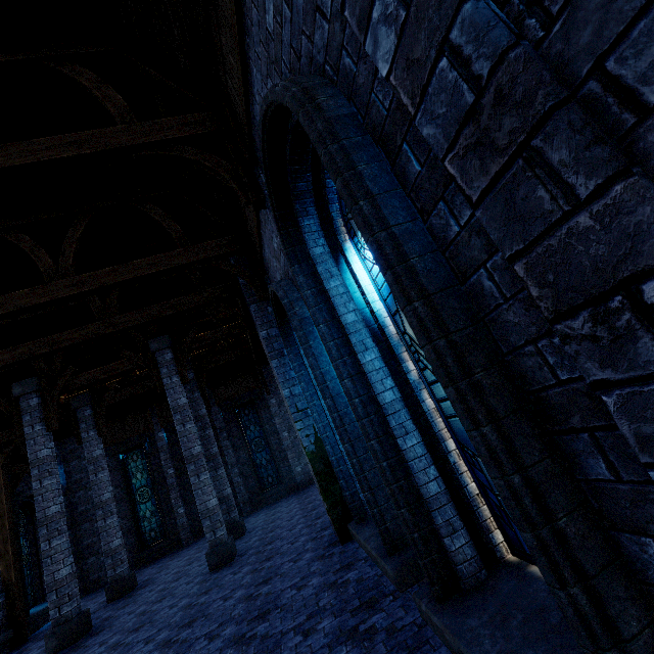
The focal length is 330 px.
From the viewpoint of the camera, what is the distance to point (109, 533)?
38.1 ft

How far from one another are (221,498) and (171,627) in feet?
20.3

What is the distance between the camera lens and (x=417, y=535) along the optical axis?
272 cm

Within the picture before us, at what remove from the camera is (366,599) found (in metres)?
4.36

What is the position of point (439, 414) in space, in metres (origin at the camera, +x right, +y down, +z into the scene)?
(1.02, 0.79, 2.95)

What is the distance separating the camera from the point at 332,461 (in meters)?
5.66

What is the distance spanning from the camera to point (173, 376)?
10922 mm

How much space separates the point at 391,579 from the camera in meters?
3.54

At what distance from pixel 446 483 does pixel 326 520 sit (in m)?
7.44

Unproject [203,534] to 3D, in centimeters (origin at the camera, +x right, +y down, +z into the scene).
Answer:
(-609, 1028, 1617)

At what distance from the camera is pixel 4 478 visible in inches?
475

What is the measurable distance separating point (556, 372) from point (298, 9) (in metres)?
2.56

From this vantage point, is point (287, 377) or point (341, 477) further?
point (287, 377)

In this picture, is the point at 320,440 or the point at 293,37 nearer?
the point at 293,37

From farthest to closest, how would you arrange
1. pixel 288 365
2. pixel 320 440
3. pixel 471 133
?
pixel 288 365 > pixel 320 440 > pixel 471 133

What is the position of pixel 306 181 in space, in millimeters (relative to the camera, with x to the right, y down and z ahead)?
(-208, -1446, 3246)

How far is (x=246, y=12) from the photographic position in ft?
9.70

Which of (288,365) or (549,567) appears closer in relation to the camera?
(549,567)

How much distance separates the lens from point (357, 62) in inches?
67.1

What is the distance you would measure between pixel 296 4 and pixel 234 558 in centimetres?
1152

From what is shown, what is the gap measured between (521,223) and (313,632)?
5299mm

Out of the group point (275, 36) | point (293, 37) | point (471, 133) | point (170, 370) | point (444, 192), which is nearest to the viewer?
point (471, 133)

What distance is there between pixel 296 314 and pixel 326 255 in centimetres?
140
